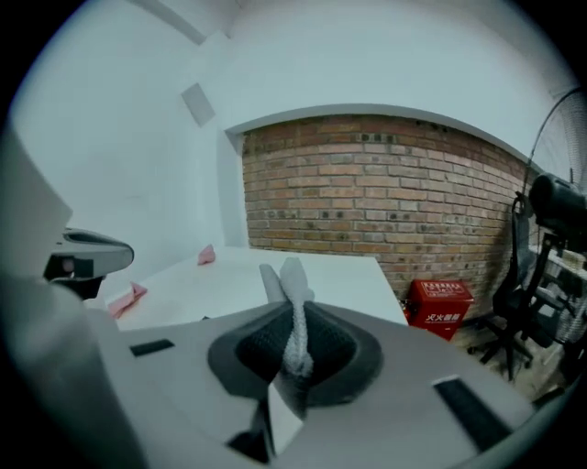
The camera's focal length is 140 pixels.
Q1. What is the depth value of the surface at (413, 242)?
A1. 64.8 cm.

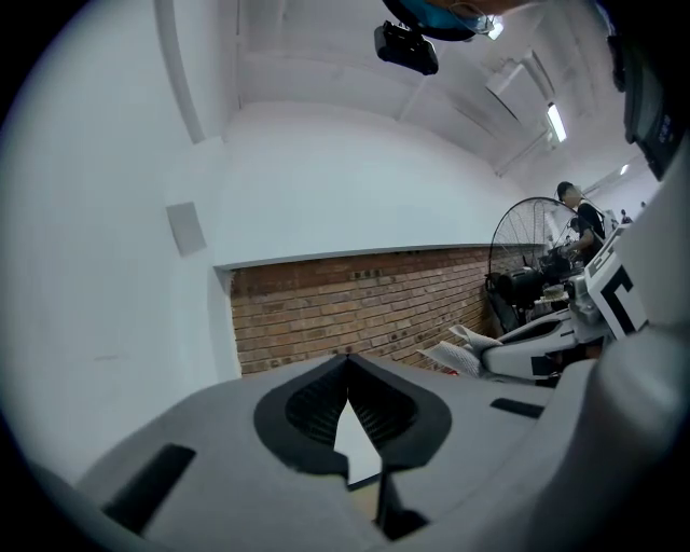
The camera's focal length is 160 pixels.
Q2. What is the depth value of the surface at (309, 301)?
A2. 86.7 cm.

